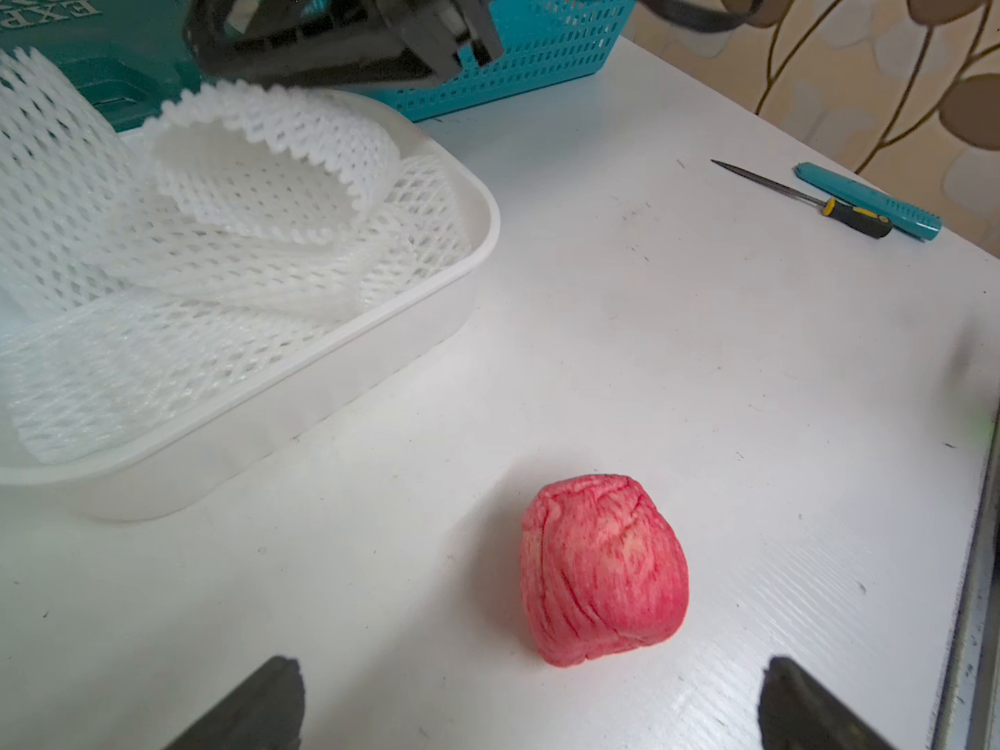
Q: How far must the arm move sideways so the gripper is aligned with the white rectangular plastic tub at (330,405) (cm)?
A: left: 10.3 centimetres
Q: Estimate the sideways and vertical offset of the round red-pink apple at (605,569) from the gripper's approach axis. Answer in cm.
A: right: 2.6 centimetres, down: 3.2 centimetres
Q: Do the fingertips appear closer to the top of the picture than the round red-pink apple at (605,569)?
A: no
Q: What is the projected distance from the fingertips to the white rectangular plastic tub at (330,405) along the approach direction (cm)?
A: ~15.3 centimetres
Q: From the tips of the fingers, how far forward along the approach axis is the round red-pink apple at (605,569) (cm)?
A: ~6.2 centimetres
